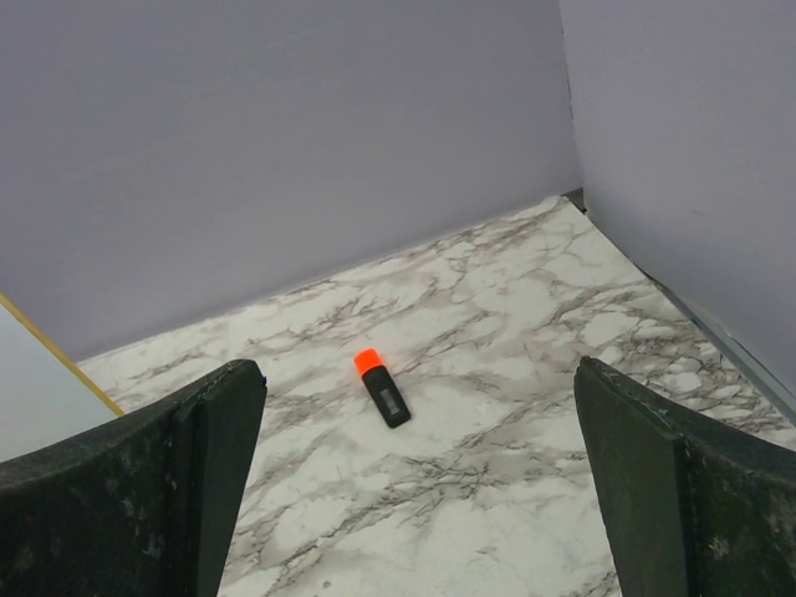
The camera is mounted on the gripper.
To bring the tool in line with the orange-capped dark marker, nudge it left.
In this image, the depth of the orange-capped dark marker is roughly 21.7 inches.
